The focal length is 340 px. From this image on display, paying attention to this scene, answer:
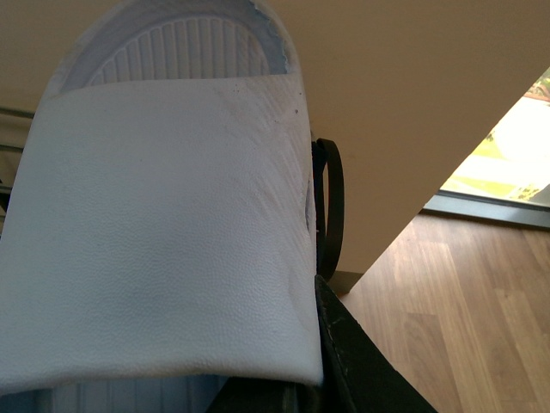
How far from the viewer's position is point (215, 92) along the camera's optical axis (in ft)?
0.271

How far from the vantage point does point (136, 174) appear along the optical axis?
0.073 meters

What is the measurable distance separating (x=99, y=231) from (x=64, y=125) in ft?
0.107

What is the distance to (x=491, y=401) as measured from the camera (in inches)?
30.35

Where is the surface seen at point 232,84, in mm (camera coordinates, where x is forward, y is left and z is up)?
(85, 11, 31)

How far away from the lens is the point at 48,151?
79 millimetres

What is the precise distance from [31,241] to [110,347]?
29mm

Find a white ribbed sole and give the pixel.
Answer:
(173,52)

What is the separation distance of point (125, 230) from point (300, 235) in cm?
3.7

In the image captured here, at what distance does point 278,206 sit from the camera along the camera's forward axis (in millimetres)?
75

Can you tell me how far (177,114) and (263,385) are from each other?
0.060 meters

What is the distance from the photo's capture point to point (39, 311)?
2.46 inches

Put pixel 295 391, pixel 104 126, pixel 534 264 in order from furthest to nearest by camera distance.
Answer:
pixel 534 264 > pixel 104 126 > pixel 295 391

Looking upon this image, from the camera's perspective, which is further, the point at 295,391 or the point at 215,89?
the point at 215,89

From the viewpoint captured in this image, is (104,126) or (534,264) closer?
(104,126)

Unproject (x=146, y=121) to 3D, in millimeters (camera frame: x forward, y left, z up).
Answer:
(79, 30, 21)

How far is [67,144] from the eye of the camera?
0.078m

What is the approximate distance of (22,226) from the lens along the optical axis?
7.2 centimetres
